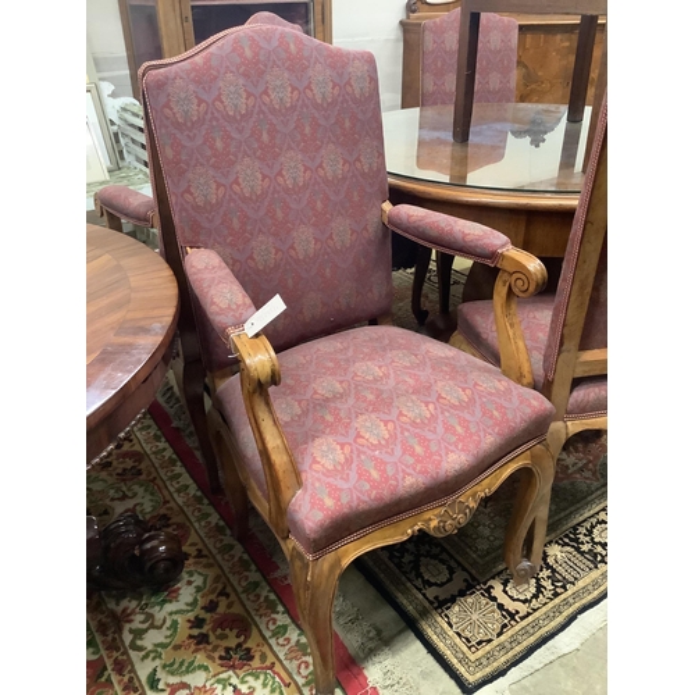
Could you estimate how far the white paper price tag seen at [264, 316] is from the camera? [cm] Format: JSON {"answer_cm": 141}
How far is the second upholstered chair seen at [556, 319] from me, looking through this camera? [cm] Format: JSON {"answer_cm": 163}
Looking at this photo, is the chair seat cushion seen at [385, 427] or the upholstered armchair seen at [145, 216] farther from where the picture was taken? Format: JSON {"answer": "upholstered armchair"}
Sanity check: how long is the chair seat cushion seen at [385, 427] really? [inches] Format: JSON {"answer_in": 22}
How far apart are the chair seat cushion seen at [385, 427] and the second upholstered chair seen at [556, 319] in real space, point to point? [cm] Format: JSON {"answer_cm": 39}
